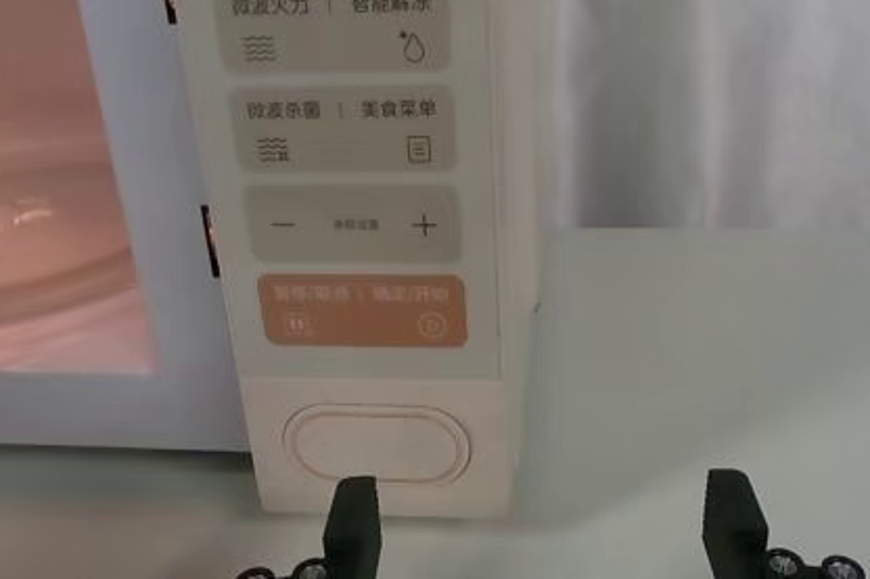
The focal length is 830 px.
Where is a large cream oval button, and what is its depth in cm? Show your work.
Location: (333, 439)
Endpoints: (284, 441), (468, 448)
Size in pixels = sqrt((468 - 284)^2 + (448 - 441)^2) = 184 px
Actual size: about 5.6 cm
Distance from the camera = focal length * actual size / size in pixels = 830 * 5.6 / 184 = 25.3 cm
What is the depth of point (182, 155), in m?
0.218
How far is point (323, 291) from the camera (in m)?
0.230
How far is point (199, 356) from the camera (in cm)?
24.3
